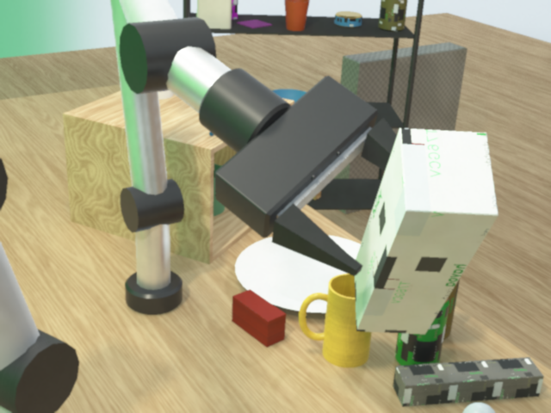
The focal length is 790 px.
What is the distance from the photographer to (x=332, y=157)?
2.242ft

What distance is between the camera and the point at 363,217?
322.3 centimetres

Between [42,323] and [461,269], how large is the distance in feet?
2.33

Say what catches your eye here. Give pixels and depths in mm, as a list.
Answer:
- box (467,381): 1006 mm

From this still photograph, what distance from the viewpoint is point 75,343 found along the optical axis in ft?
3.60

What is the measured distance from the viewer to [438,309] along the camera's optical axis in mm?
695

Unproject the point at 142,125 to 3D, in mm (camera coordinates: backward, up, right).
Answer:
(-1077, 111, -181)

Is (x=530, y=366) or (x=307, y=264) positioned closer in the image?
(x=530, y=366)

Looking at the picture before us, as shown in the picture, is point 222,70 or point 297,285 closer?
point 222,70

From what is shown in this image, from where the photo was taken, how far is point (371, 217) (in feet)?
2.27

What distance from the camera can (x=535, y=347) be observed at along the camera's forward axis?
2453 millimetres

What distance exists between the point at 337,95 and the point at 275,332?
1.593ft

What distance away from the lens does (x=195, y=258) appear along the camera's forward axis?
4.331 feet

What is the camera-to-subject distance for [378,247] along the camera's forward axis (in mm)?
649

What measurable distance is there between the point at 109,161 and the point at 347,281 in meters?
0.48

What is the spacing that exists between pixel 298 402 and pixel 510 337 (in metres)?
1.66

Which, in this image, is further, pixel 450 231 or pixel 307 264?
pixel 307 264

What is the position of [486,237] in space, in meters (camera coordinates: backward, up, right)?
(-3.115, -0.121, 0.834)
